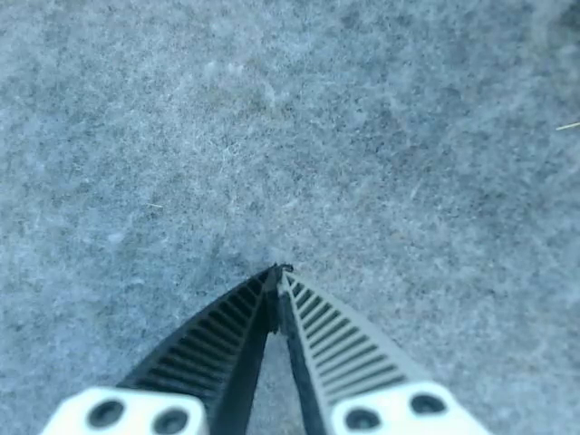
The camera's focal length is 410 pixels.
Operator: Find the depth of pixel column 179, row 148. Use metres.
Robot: ~0.145 metres
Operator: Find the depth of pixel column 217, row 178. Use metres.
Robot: ~0.142 metres
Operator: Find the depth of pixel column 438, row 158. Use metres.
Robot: ~0.131 metres
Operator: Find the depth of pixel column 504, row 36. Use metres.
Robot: ~0.130 metres
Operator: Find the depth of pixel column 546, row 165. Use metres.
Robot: ~0.125 metres
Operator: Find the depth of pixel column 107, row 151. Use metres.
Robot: ~0.150 metres
